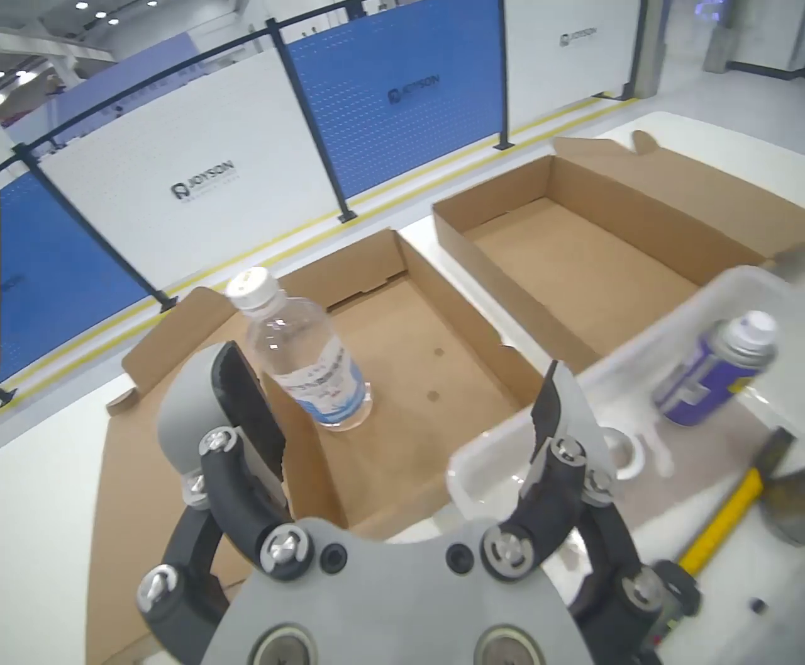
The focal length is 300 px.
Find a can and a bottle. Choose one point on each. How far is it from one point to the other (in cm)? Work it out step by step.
Can: pixel (710, 371), depth ≈ 19.6 cm
Bottle: pixel (307, 371), depth ≈ 23.3 cm
Gap across the image ≈ 28.8 cm
Depth gap = 23.3 − 19.6 = 3.7 cm
Distance = √(gap across the image² + depth gap²) = √(28.8² + 3.7²) = 29.0 cm
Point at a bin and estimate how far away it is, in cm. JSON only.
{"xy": [659, 341], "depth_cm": 21.0}
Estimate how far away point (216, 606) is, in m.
0.064
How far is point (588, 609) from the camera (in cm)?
6.1
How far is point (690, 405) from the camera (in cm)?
22.4
